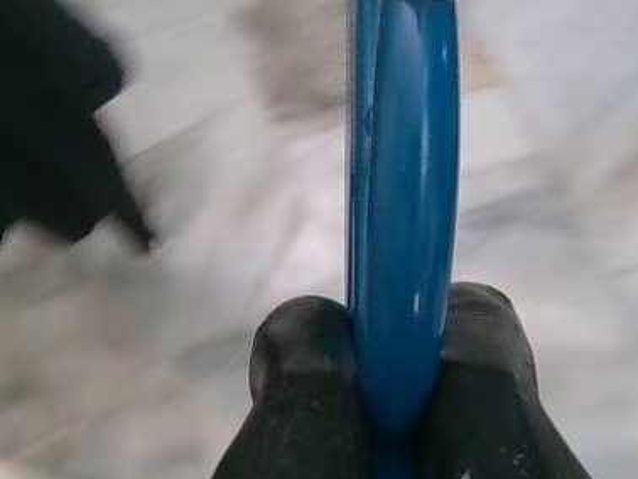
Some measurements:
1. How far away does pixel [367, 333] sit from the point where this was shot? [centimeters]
7.2 cm
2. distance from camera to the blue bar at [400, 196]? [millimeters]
71 mm
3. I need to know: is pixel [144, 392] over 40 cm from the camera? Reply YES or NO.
YES
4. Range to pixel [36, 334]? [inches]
36.7 in
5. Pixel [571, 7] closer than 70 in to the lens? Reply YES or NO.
YES
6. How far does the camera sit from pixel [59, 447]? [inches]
34.2 in
